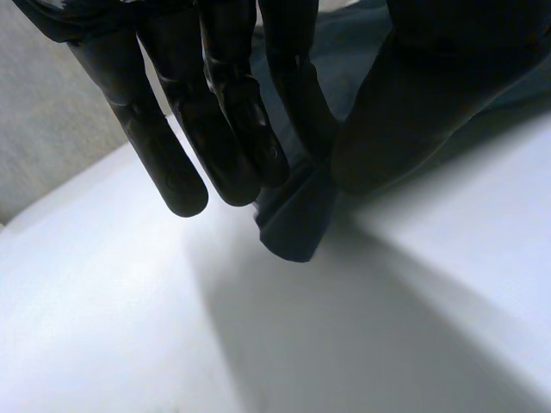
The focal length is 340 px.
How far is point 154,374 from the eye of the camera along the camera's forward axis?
6.17 inches

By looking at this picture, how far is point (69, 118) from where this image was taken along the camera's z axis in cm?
57.1

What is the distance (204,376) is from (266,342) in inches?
1.20

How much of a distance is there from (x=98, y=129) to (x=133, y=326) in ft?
1.687

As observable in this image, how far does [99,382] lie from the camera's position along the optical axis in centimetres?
16.8

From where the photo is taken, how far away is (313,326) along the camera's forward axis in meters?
0.141

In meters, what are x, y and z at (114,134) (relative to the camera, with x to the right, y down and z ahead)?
(-0.293, -0.135, 0.607)

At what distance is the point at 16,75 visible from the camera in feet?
1.713

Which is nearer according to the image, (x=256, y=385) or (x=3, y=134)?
(x=256, y=385)

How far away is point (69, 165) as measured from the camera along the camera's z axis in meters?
0.600

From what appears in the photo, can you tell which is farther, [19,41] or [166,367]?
[19,41]

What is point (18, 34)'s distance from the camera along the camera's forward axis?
50.4 centimetres

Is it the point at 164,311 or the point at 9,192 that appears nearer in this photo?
the point at 164,311

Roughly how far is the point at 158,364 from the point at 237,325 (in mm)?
43

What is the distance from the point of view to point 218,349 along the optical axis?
0.499 ft

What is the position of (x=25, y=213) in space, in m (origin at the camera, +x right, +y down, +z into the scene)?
(-0.428, 0.008, 0.571)

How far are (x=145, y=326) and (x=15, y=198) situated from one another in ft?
1.864

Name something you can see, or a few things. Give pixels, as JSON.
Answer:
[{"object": "shorts", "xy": [298, 227]}]
